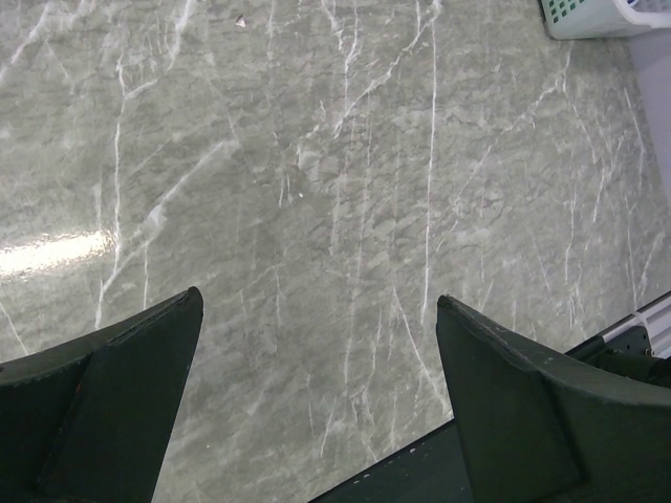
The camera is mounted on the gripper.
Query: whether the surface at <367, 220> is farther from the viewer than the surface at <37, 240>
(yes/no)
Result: Yes
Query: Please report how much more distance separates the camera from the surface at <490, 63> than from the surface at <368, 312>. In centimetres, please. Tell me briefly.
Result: 9.8 cm behind.
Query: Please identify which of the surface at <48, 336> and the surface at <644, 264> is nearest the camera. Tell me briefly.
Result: The nearer one is the surface at <48, 336>.
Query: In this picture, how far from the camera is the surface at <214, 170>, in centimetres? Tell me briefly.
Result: 33.5 cm.
